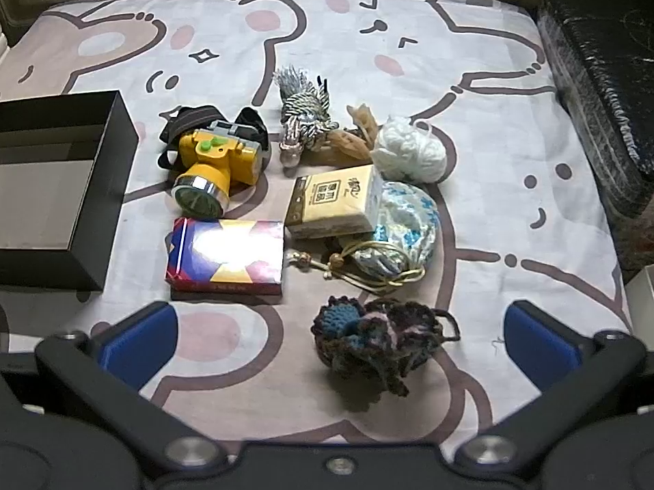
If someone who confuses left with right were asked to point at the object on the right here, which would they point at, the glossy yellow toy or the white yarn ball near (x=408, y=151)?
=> the glossy yellow toy
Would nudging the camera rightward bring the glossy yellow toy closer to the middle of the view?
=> no
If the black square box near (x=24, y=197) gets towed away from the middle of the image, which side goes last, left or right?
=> right
